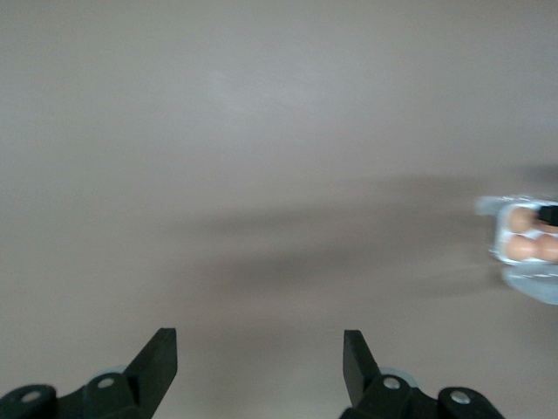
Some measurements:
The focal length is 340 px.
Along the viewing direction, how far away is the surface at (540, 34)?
50.3 centimeters

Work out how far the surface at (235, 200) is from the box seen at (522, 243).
45.3 centimeters

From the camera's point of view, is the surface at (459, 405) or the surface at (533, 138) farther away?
the surface at (533, 138)

